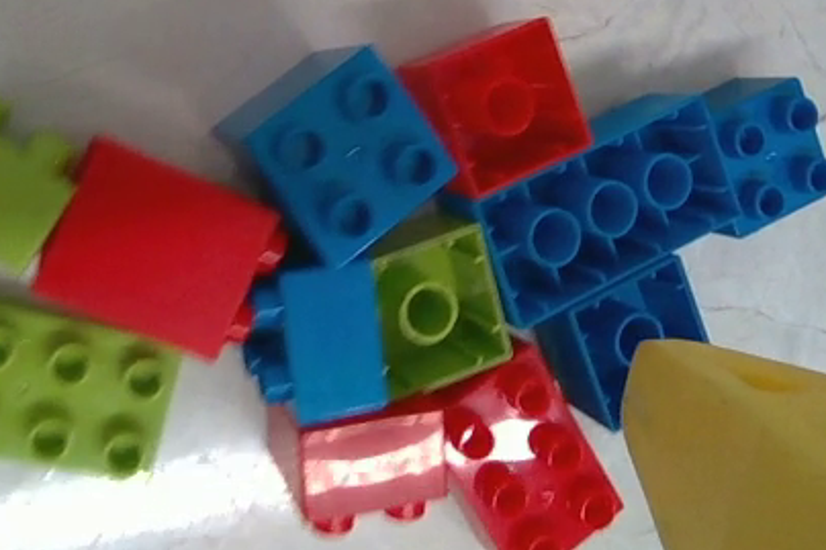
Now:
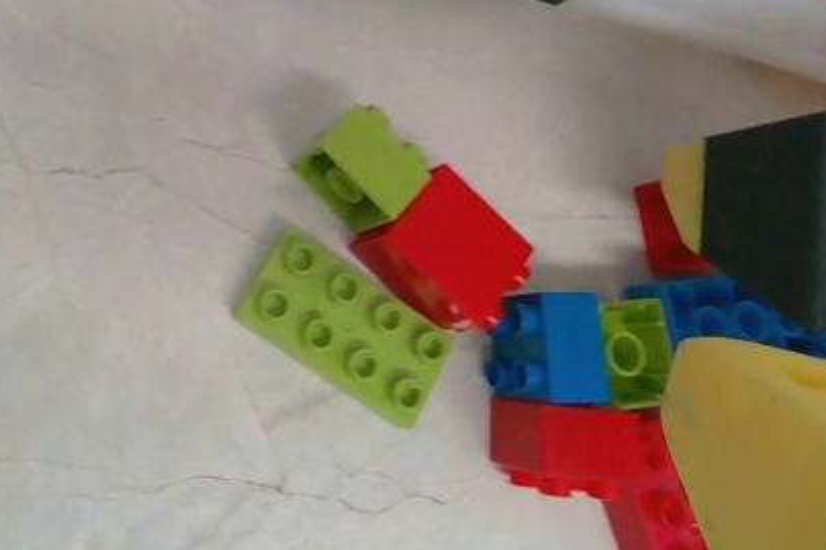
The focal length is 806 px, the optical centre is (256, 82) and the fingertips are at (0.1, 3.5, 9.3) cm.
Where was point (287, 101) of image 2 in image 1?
out of view
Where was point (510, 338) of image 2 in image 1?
[268, 332]
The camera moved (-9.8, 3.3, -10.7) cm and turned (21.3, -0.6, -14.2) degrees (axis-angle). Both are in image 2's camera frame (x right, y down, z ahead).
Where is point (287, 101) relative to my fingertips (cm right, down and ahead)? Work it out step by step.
Same point in image 1: out of view, so can't triangulate
Depth by eye ≈ 27.1 cm
Right of the camera = (x − centre x) × depth / focal length = (287 − 256) × 27.1 / 806 = 1.0 cm
Down from the camera = (y − centre y) × depth / focal length = (101 − 82) × 27.1 / 806 = 0.6 cm
Offset = (right, down, depth) − fingertips = (1.0, 0.6, 27.1) − (0.1, 3.5, 9.3) = (0.9, -2.9, 17.8) cm
Would closing now pinch that exact spot? no
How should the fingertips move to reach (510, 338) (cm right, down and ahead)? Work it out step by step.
Same point in image 1: (268, 332)
Lens distortion: small
Without the rotation = (268, 332) rotated by (-21.3, 0.6, 14.2) degrees = (162, 715)
Shift in y = 715 − 338 = 377 px
Pixels from centre = 715 − 82 = 633 px
Depth = (focal length × move down − pixels from centre × move ahead) / shift = (806 × 3.3 − 633 × (-10.7)) / 377 = (2659.8 − (-6773.1)) / 377 = 9432.9 / 377 = 25.0 cm
Right of the camera = (x − centre x) × depth / focal length = (510 − 256) × 25.0 / 806 = 7.9 cm
Down from the camera = (y − centre y) × depth / focal length = (338 − 82) × 25.0 / 806 = 7.9 cm
Offset = (right, down, depth) − fingertips = (7.9, 7.9, 25.0) − (0.1, 3.5, 9.3) = (7.8, 4.4, 15.7) cm
Would closing now pinch that exact spot? no
